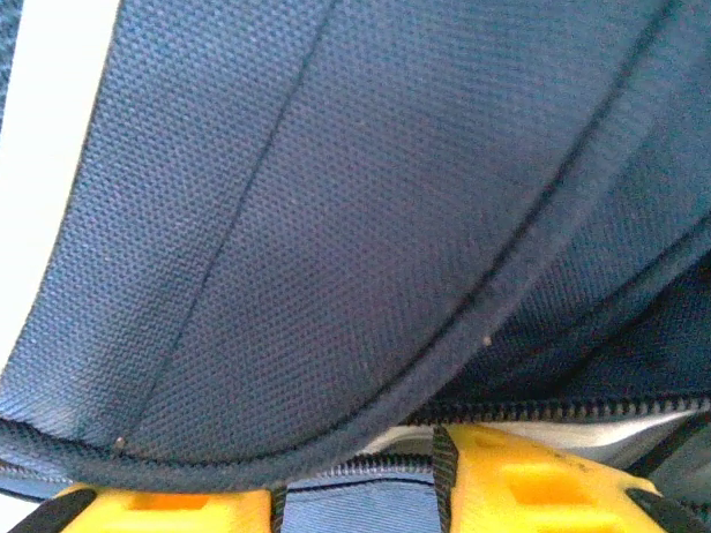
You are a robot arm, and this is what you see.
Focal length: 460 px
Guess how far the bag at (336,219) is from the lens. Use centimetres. 6.0cm, roughly.
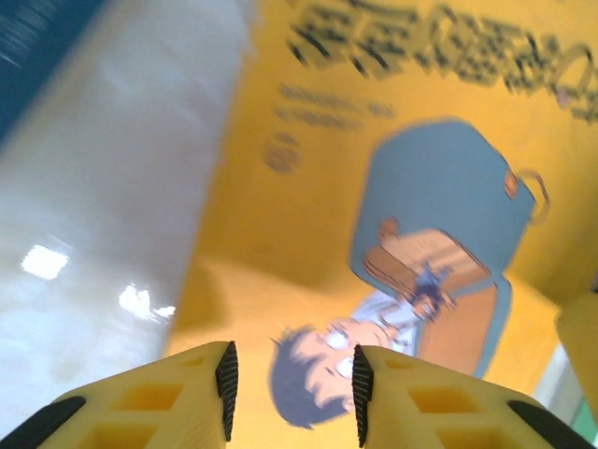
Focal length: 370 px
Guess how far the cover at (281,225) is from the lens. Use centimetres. 11.3cm, roughly.
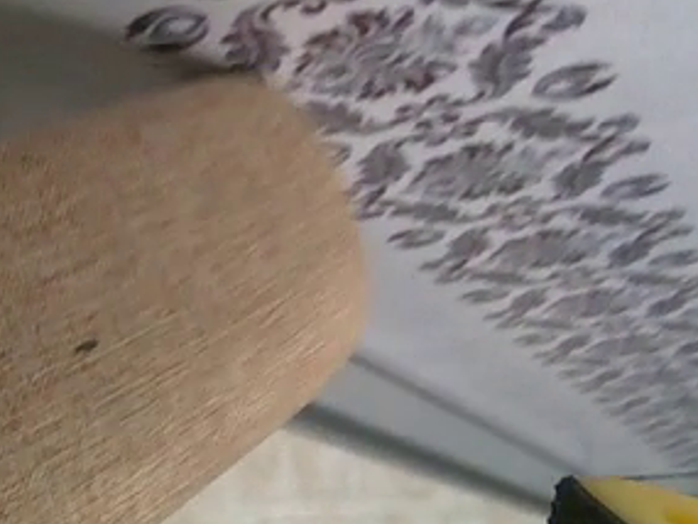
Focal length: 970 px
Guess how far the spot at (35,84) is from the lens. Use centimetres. 17.2cm, roughly.
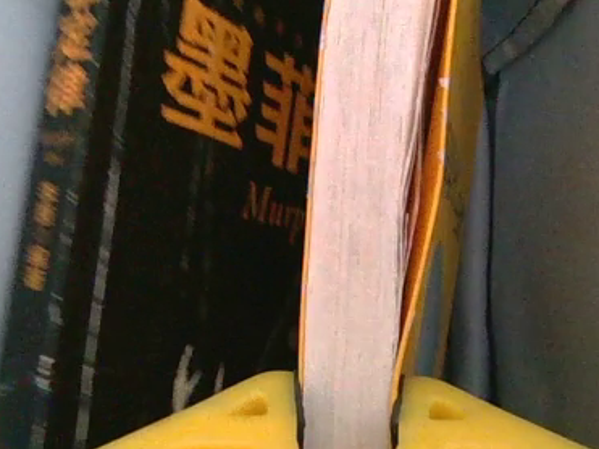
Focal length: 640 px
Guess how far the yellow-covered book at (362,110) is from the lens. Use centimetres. 8.0cm, roughly.
